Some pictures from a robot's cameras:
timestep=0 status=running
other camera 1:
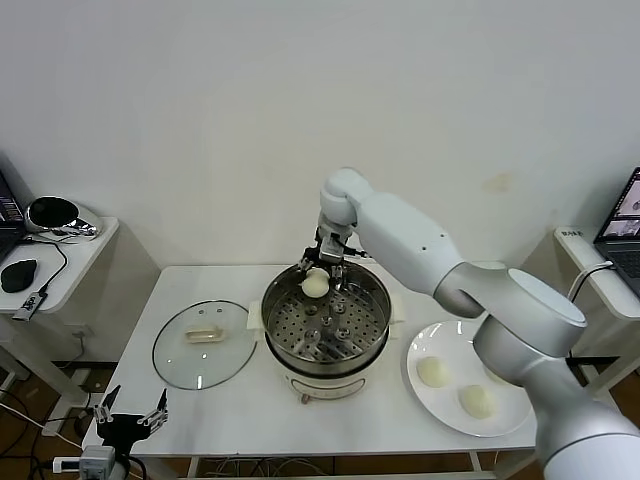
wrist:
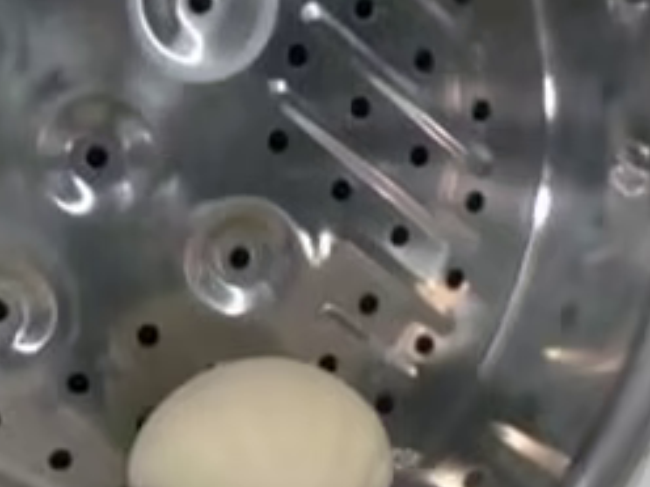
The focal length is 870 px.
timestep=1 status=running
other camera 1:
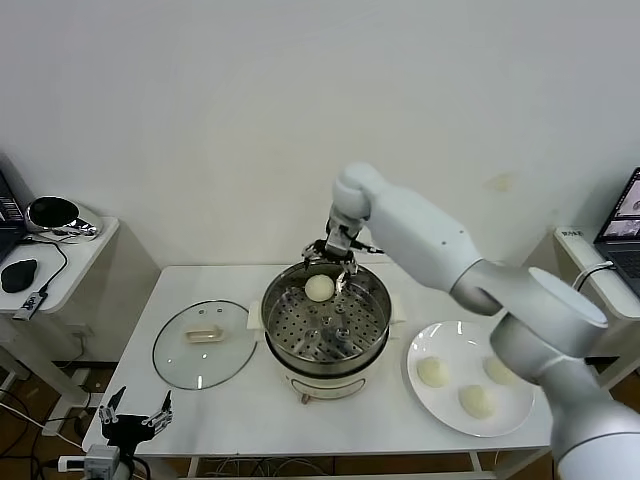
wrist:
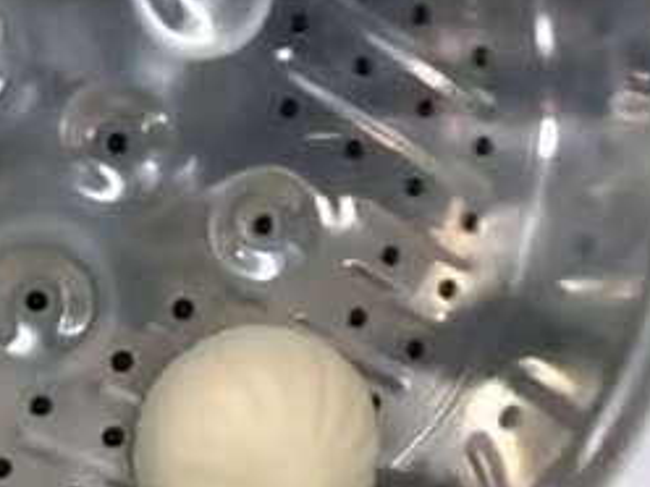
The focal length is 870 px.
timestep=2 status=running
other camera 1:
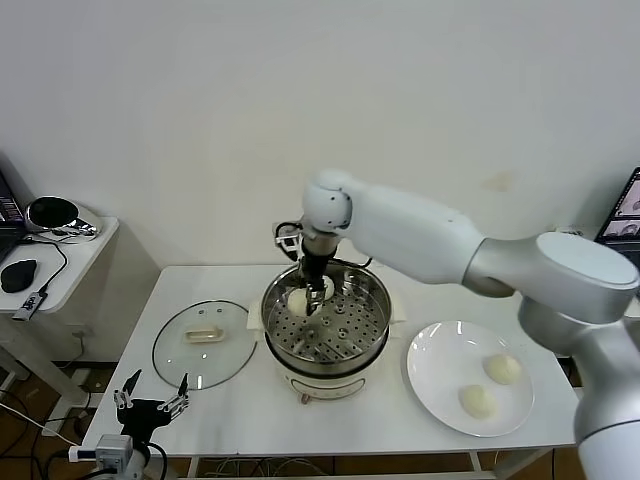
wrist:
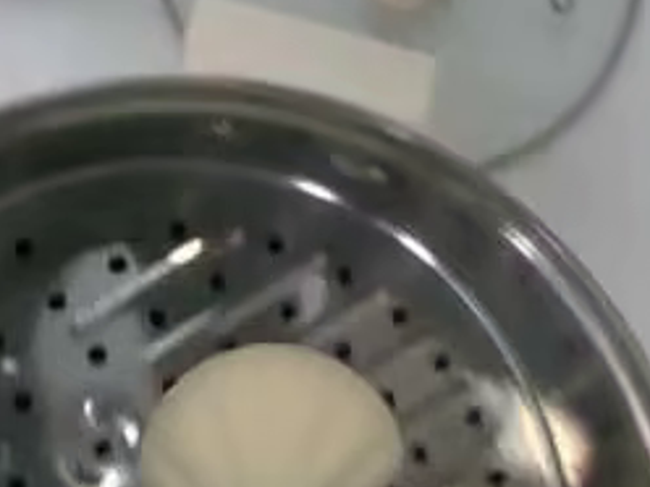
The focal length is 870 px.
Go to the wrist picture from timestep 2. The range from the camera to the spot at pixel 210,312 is 304 mm.
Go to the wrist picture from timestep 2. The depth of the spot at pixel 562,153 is 507 mm.
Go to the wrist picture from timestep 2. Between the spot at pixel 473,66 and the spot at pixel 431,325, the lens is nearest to the spot at pixel 431,325.
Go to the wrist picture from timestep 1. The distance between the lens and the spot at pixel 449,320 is 291 mm.
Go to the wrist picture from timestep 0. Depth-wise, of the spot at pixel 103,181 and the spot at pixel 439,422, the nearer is the spot at pixel 103,181.
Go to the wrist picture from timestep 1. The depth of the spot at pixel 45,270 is 245 mm.
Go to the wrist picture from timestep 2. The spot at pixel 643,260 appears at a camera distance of 508 mm.
